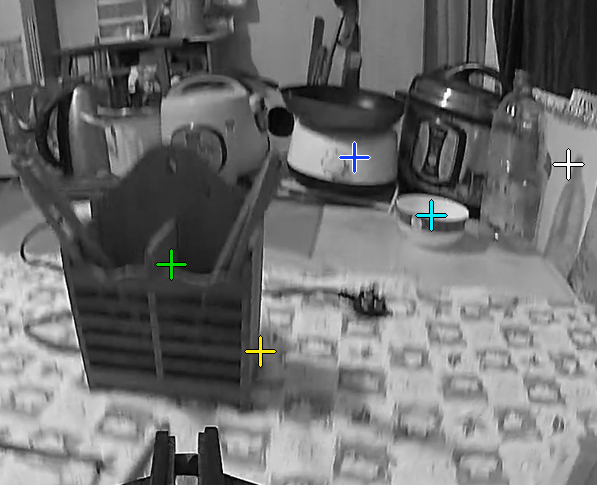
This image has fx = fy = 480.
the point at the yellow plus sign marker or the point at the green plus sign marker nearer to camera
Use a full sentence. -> The nearer to the camera, of the point at the yellow plus sign marker and the point at the green plus sign marker, is the point at the green plus sign marker.
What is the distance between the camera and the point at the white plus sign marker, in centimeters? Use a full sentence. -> Relative to the camera, the point at the white plus sign marker sits at a depth of 81.8 centimetres.
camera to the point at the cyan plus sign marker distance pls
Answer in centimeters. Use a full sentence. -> In this image, the depth of the point at the cyan plus sign marker is roughly 72.9 centimetres.
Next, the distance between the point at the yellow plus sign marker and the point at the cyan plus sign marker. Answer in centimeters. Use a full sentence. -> The 3D distance between the point at the yellow plus sign marker and the point at the cyan plus sign marker comes to 40.4 centimetres.
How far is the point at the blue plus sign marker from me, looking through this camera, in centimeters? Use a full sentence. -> The image puts the point at the blue plus sign marker at a depth of 89.9 centimetres.
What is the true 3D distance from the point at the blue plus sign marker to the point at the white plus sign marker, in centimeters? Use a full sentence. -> The segment joining the point at the blue plus sign marker and the point at the white plus sign marker has a length of 42.4 centimetres.
